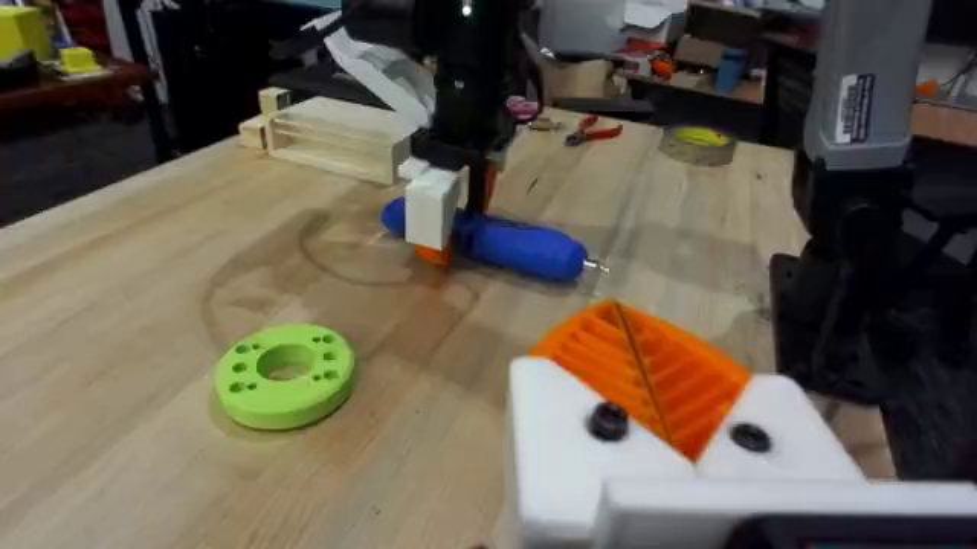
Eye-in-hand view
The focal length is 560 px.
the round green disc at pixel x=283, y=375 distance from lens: 38.6 cm.
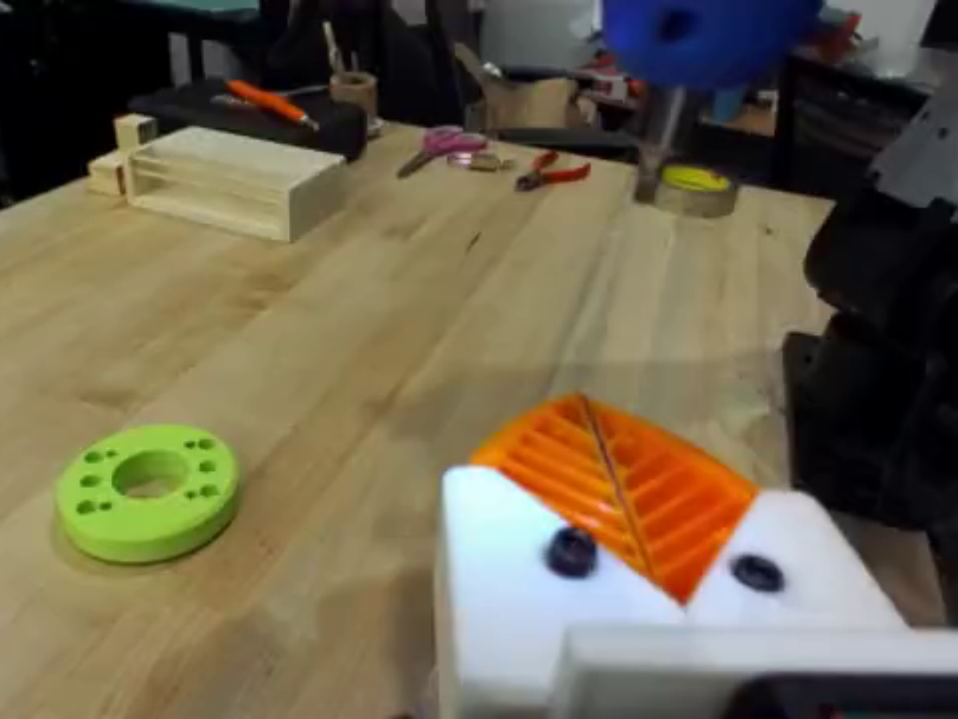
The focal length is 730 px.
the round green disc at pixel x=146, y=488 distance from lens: 38.9 cm.
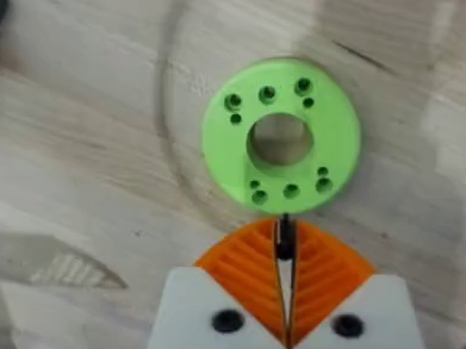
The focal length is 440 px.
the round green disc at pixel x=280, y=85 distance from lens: 22.6 cm.
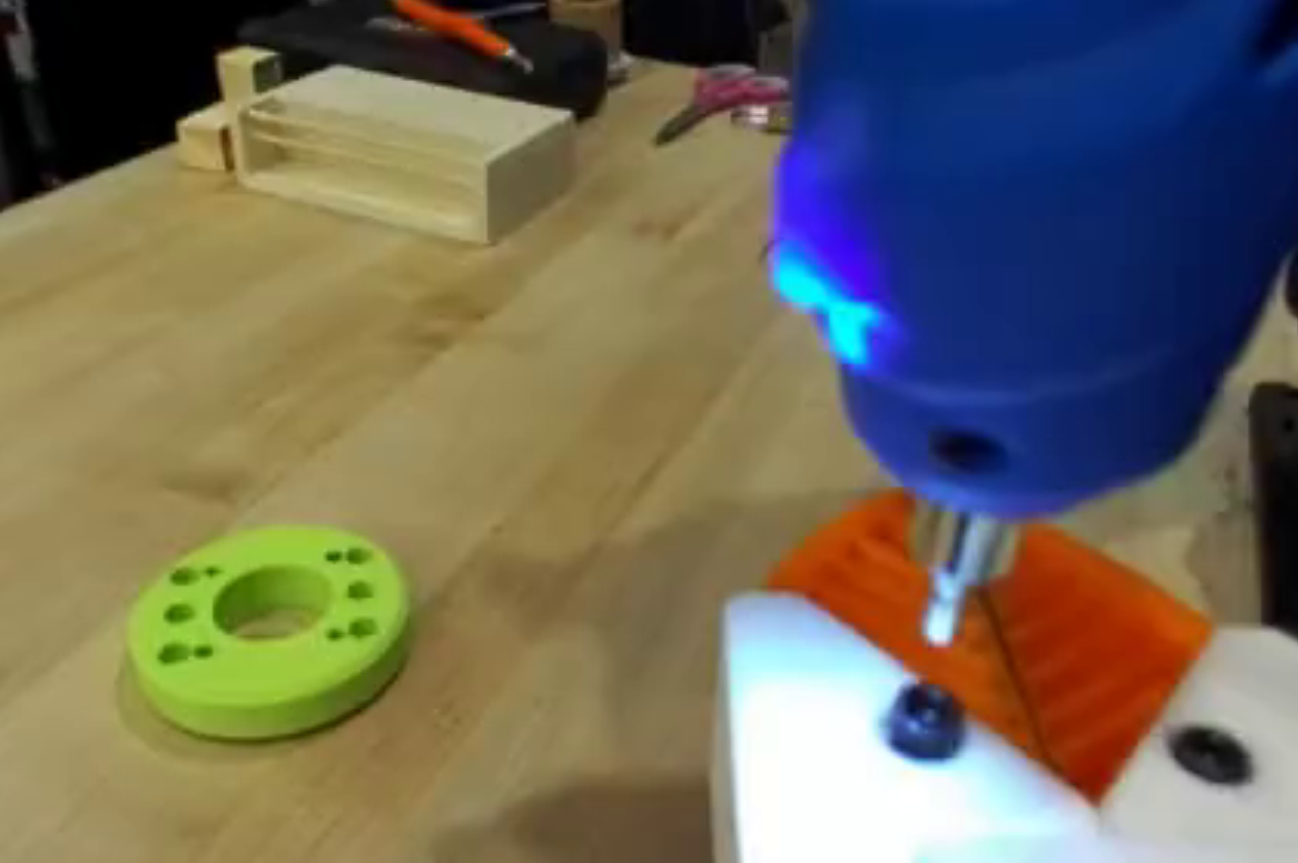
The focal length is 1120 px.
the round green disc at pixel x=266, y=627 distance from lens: 38.7 cm.
